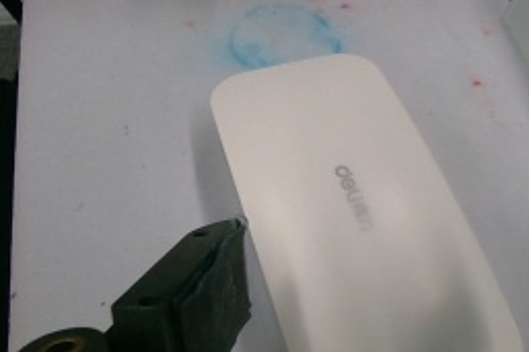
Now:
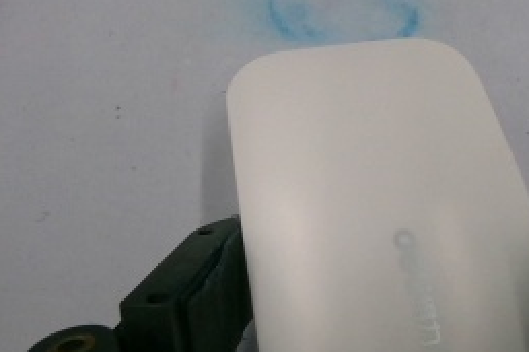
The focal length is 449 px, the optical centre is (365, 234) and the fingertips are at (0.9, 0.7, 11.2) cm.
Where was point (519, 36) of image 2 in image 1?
[416, 50]
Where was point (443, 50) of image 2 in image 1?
[359, 58]
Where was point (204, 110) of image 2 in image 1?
[191, 122]
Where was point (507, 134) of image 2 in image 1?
[414, 120]
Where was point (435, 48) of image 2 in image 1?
[353, 60]
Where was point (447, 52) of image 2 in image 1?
[362, 62]
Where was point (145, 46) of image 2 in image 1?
[140, 83]
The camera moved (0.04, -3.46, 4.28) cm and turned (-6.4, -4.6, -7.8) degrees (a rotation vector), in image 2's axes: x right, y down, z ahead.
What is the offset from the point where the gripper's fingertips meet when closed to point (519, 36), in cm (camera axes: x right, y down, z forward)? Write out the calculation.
In image 1: (416, 50)
Lens distortion: small
With the camera's turn undone = (416, 50) rotated by (6.4, 4.6, 7.8) degrees = (487, -3)
Parallax in y = -3 - 36 = -39 px
Pixels from centre = -3 - 234 = -237 px
Depth = (focal length · move down - pixels from centre · move ahead) / parallax = (449 · (-3.46) - (-237) · 4.28) / (-39) = (-1553.54 - (-1014.36)) / (-39) = -539.18 / (-39) = 13.8 cm
Right of the camera = (x - centre x) · depth / focal length = (519 - 365) · 13.8 / 449 = 4.7 cm
Down from the camera = (y - centre y) · depth / focal length = (36 - 234) · 13.8 / 449 = -6.1 cm
Offset = (right, down, depth) - fingertips = (4.7, -6.1, 13.8) - (0.9, 0.7, 11.2) = (3.8, -6.8, 2.6) cm
Would closing now pinch that exact spot? no
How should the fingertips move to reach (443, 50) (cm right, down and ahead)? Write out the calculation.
In image 1: (359, 58)
Lens distortion: small
With the camera's turn undone = (359, 58) rotated by (6.4, 4.6, 7.8) degrees = (425, 0)
Parallax in y = 0 - 50 = -50 px
Pixels from centre = 0 - 234 = -234 px
Depth = (focal length · move down - pixels from centre · move ahead) / parallax = (449 · (-3.46) - (-234) · 4.28) / (-50) = (-1553.54 - (-1001.52)) / (-50) = -552.02 / (-50) = 11.0 cm
Right of the camera = (x - centre x) · depth / focal length = (443 - 365) · 11.0 / 449 = 1.9 cm
Down from the camera = (y - centre y) · depth / focal length = (50 - 234) · 11.0 / 449 = -4.5 cm
Offset = (right, down, depth) - fingertips = (1.9, -4.5, 11.0) - (0.9, 0.7, 11.2) = (1.0, -5.2, -0.2) cm
Would closing now pinch that exact spot? no
